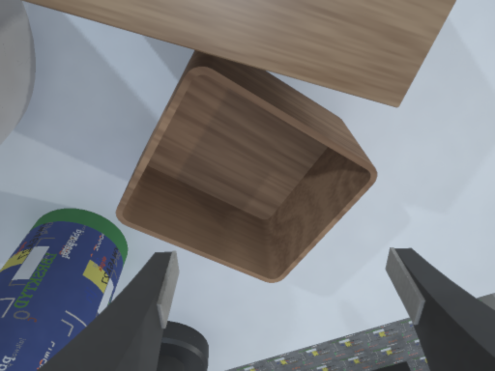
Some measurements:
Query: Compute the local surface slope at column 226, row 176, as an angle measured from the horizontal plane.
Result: 0°
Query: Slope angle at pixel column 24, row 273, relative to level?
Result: 90°
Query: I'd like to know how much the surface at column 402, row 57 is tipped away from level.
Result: 0°
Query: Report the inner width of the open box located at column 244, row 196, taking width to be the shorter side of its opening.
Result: 87 mm
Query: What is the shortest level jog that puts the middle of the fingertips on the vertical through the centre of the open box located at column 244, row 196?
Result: 21 mm
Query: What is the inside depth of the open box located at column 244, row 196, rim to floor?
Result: 57 mm
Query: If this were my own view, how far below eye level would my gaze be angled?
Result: 57°
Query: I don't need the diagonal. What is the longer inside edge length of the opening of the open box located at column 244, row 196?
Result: 97 mm
